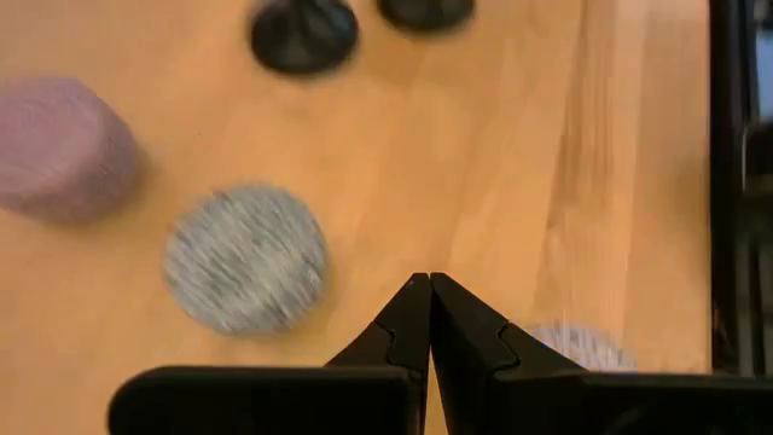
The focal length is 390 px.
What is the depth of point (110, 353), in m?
0.172
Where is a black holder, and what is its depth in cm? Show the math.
Pixel: (304, 29)
Endpoints: (251, 37), (356, 37)
Span in pixels = 356 - 251 = 105 px
Actual span ≈ 6.4 cm
Depth = focal length × actual span / span in pixels = 390 × 6.4 / 105 = 23.8 cm
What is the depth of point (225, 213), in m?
0.158
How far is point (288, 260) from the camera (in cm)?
15.2
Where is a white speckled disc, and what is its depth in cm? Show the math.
Pixel: (245, 245)
Endpoints: (166, 259), (325, 259)
Span in pixels = 325 - 166 = 159 px
Actual span ≈ 6.3 cm
Depth = focal length × actual span / span in pixels = 390 × 6.3 / 159 = 15.5 cm
